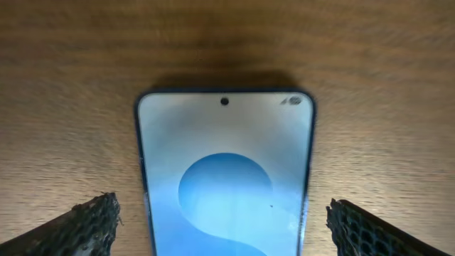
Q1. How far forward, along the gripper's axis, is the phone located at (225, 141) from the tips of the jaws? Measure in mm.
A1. About 17 mm.

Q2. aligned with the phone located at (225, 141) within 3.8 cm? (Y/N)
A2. Y.

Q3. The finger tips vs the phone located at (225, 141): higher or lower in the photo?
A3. Lower.

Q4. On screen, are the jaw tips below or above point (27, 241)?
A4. Above.

